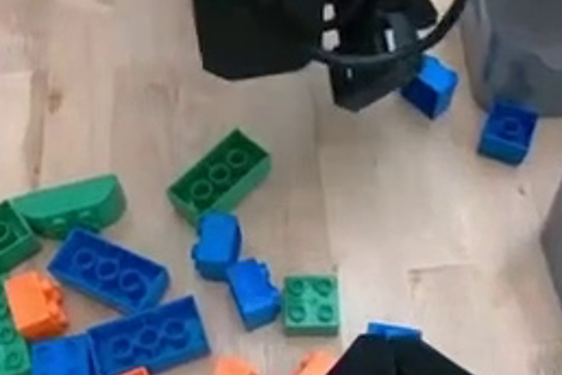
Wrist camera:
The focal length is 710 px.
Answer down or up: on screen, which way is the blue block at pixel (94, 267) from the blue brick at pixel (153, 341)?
up

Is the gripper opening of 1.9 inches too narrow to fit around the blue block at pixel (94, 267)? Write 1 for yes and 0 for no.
0

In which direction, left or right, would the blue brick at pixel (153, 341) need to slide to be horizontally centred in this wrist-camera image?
right

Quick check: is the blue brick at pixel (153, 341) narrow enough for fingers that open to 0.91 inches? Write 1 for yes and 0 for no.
0

